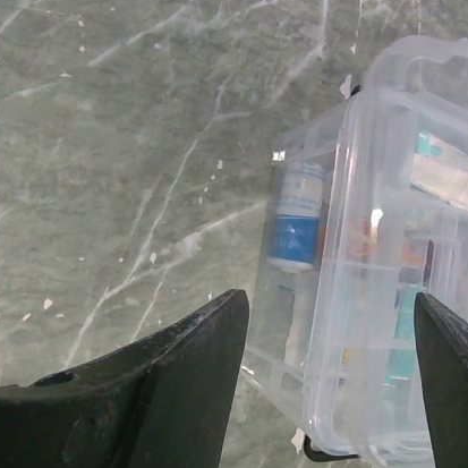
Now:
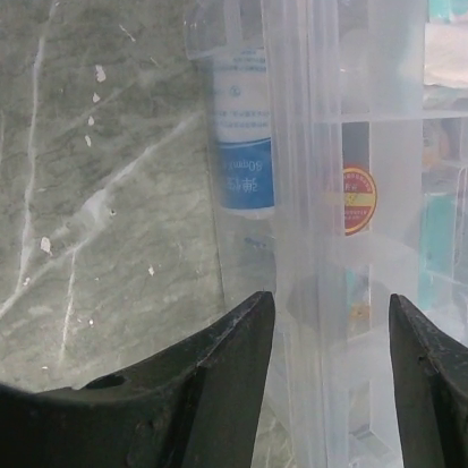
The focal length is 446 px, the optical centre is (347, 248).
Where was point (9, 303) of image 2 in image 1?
[116, 290]
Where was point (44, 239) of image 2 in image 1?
[153, 254]
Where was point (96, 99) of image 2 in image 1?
[213, 177]
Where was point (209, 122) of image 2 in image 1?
[273, 206]
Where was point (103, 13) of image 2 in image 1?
[232, 134]
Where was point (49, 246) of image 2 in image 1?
[154, 259]
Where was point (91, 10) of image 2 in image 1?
[226, 131]
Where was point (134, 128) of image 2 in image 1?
[228, 200]
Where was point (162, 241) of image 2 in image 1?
[223, 277]
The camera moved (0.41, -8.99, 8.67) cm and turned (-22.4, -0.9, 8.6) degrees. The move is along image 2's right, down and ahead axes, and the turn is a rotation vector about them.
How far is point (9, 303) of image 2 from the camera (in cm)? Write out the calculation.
Match in image 1: (116, 290)
Lens distortion: too large to triangulate
Depth ≈ 20.2 cm
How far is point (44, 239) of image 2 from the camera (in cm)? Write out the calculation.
Match in image 1: (153, 254)
Lens distortion: small
Corrected for the turn = (153, 254) rotated by (22.4, 0.9, -8.6) degrees = (139, 104)
Disparity in y = 104 - 239 = -135 px
Pixels from centre = 104 - 248 = -144 px
Depth = (focal length × move down - pixels from centre × move ahead) / disparity = (446 × (-8.99) - (-144) × 8.67) / (-135) = (-4009.54 - (-1248.48)) / (-135) = -2761.06 / (-135) = 20.5 cm
